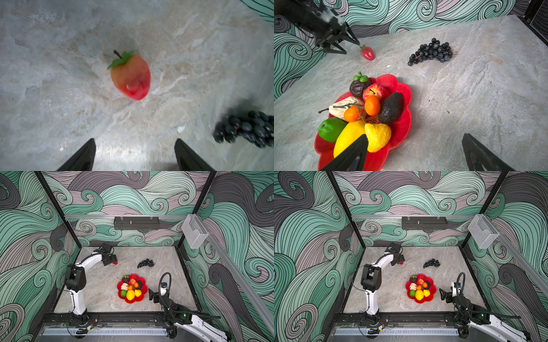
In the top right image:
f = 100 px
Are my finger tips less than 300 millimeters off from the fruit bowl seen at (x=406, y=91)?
Yes

